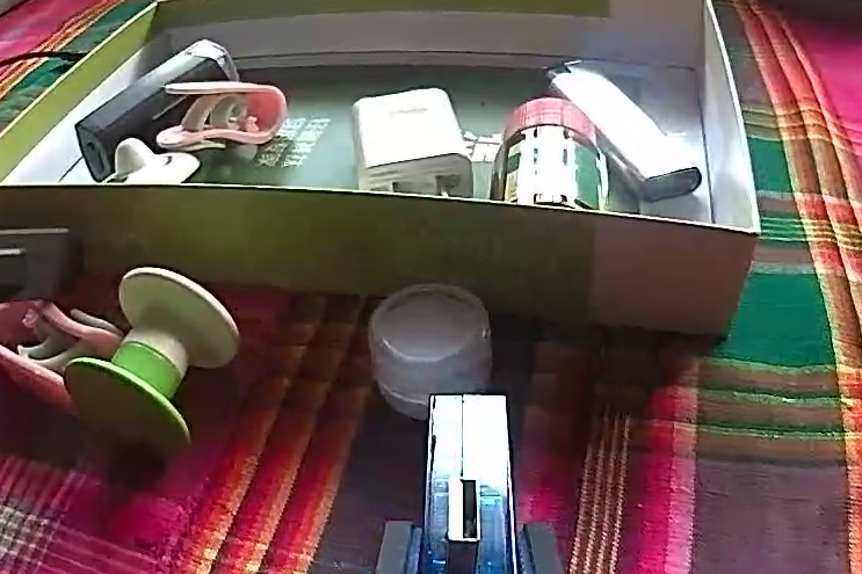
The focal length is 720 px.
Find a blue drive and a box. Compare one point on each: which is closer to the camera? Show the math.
Blue drive: at (466, 552), depth ≈ 10.8 cm
Box: at (280, 217), depth ≈ 17.0 cm
Comparison: 10.8 < 17.0
Closer: blue drive
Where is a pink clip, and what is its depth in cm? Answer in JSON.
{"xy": [229, 113], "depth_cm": 22.6}
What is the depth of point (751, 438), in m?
0.153
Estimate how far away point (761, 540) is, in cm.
13.6
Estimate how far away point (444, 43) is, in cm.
27.0
